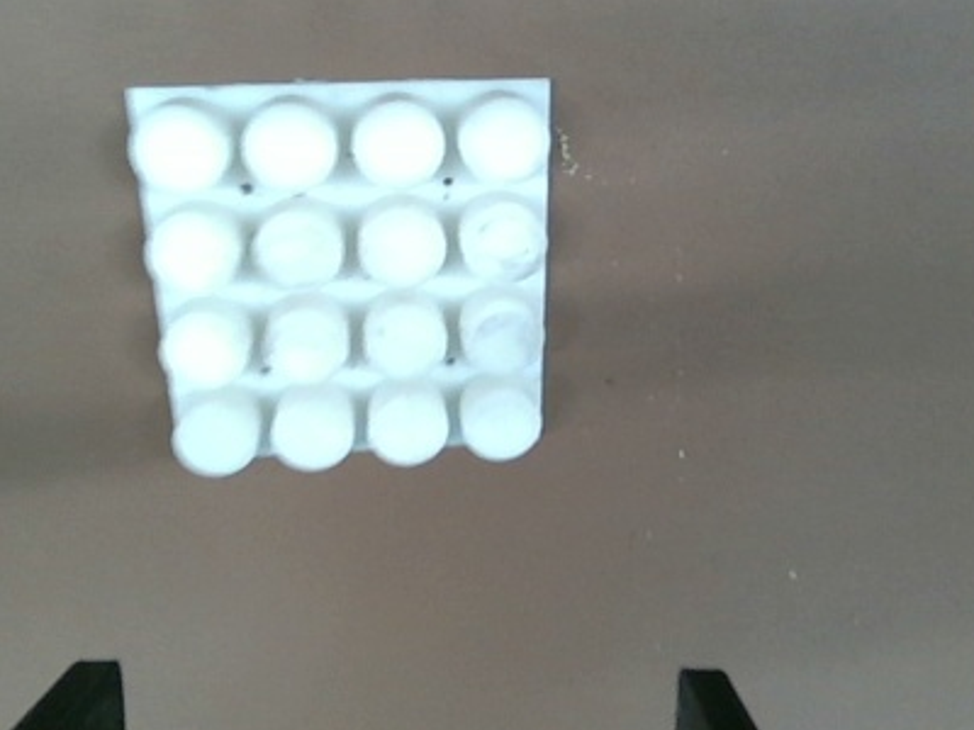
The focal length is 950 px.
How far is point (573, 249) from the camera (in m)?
0.32
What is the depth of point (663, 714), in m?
0.41
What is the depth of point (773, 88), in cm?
30.5
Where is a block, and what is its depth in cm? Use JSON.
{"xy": [349, 237], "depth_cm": 30.9}
